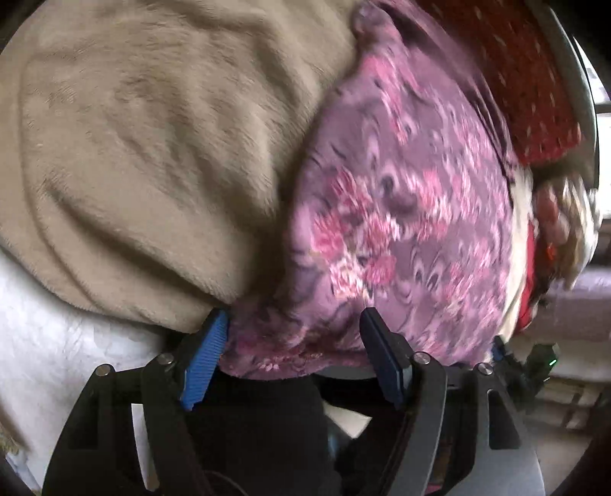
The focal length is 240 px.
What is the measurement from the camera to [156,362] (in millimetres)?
67

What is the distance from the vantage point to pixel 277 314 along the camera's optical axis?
0.114 metres

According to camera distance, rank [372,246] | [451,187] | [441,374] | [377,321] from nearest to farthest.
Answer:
1. [441,374]
2. [377,321]
3. [372,246]
4. [451,187]

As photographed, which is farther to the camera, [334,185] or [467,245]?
[467,245]

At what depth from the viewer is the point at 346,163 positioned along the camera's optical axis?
0.383 feet

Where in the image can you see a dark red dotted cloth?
(516, 76)

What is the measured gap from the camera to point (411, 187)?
14.2 cm

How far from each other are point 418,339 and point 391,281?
0.273ft

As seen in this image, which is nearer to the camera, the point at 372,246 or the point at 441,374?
the point at 441,374

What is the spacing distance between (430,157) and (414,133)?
0.026 meters

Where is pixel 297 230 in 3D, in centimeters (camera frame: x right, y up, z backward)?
(-0.1, 1.0, -10.8)

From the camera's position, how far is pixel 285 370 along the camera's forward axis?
130 mm

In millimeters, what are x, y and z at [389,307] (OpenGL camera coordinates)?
(62, -39, -151)

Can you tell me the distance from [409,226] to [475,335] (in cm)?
24.2

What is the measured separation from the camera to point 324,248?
0.116 metres

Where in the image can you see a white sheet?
[46, 343]

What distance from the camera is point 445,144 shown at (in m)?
0.173

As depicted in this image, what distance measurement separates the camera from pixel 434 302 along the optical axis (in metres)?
0.182

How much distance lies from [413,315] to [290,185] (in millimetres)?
140

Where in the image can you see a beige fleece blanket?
(153, 153)
